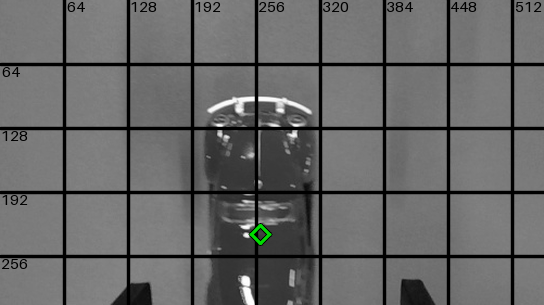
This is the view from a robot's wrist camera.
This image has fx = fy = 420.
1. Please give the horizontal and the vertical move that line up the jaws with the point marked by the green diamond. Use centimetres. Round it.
Left 1 cm; up 2 cm
